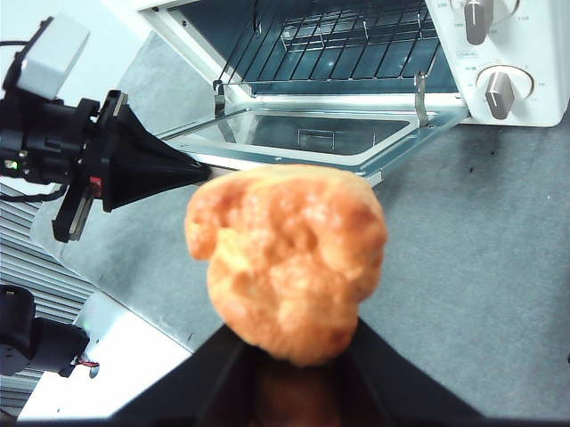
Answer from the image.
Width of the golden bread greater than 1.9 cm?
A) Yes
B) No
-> A) Yes
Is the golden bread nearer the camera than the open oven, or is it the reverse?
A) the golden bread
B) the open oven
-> A) the golden bread
